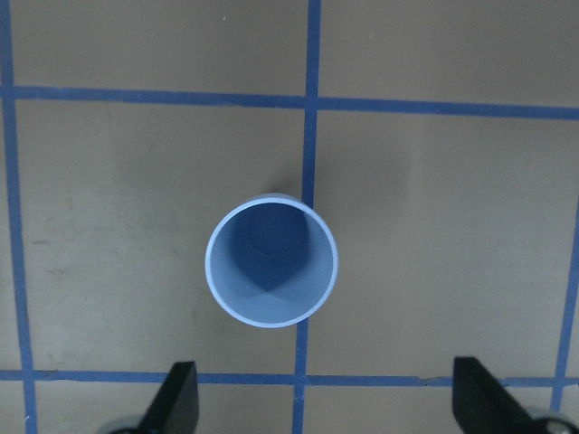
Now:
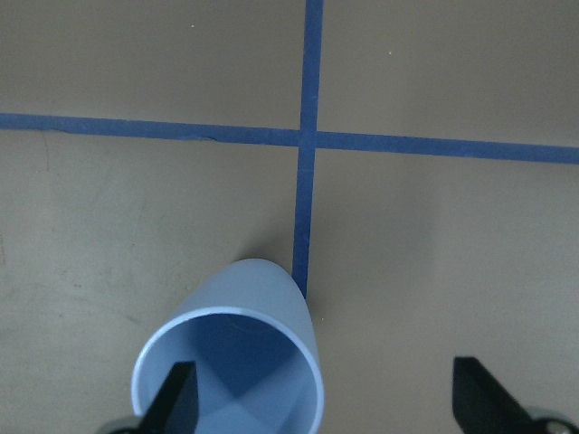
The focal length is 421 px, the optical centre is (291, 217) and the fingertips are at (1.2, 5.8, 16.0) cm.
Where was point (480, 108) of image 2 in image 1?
[437, 77]
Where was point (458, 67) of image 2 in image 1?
[419, 47]
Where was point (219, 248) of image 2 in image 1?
[244, 191]
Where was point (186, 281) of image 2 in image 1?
[219, 218]
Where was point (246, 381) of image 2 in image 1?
[272, 282]
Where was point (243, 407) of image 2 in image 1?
[273, 295]
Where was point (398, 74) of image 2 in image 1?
[377, 53]
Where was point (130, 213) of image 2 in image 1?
[175, 165]
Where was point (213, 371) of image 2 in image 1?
[247, 276]
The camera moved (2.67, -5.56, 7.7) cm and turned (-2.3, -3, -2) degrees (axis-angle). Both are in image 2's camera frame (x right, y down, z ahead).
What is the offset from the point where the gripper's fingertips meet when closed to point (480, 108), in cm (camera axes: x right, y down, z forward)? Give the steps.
Same point in image 1: (437, 77)
Lens distortion: small
With the camera's turn undone = (437, 77) rotated by (2.3, 3, 2) degrees = (470, 61)
Disparity in y = 61 - 108 = -47 px
Pixels from centre = 61 - 217 = -156 px
Depth = (focal length * move down - pixels from centre * move ahead) / disparity = (421 * (-5.56) - (-156) * 7.7) / (-47) = (-2340.76 - (-1201.2)) / (-47) = -1139.56 / (-47) = 24.2 cm
Right of the camera = (x - centre x) * depth / focal length = (480 - 291) * 24.2 / 421 = 10.9 cm
Down from the camera = (y - centre y) * depth / focal length = (108 - 217) * 24.2 / 421 = -6.3 cm
Offset = (right, down, depth) - fingertips = (10.9, -6.3, 24.2) - (1.2, 5.8, 16.0) = (9.7, -12.1, 8.2) cm
Is that point where the fingertips would close? no
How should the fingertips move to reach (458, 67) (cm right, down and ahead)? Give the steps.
Same point in image 1: (419, 47)
Lens distortion: small
With the camera's turn undone = (419, 47) rotated by (2.3, 3, 2) degrees = (452, 29)
Disparity in y = 29 - 67 = -38 px
Pixels from centre = 29 - 217 = -188 px
Depth = (focal length * move down - pixels from centre * move ahead) / disparity = (421 * (-5.56) - (-188) * 7.7) / (-38) = (-2340.76 - (-1447.6)) / (-38) = -893.16 / (-38) = 23.5 cm
Right of the camera = (x - centre x) * depth / focal length = (458 - 291) * 23.5 / 421 = 9.3 cm
Down from the camera = (y - centre y) * depth / focal length = (67 - 217) * 23.5 / 421 = -8.4 cm
Offset = (right, down, depth) - fingertips = (9.3, -8.4, 23.5) - (1.2, 5.8, 16.0) = (8.1, -14.2, 7.5) cm
Is that point where the fingertips would close? no
